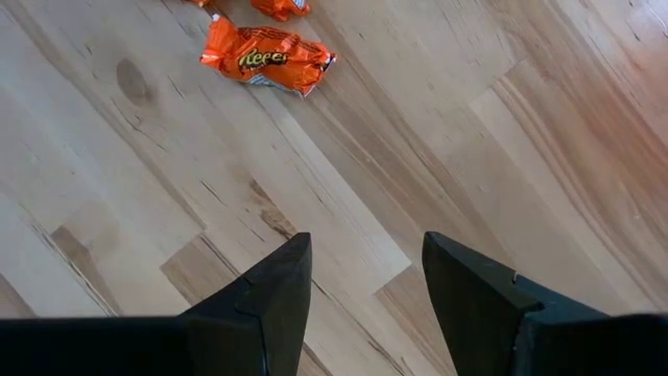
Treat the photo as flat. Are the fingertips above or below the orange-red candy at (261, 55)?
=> below
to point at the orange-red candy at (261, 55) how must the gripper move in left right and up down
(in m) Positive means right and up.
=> -0.056, 0.059
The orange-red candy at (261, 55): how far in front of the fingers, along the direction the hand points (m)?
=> 0.109
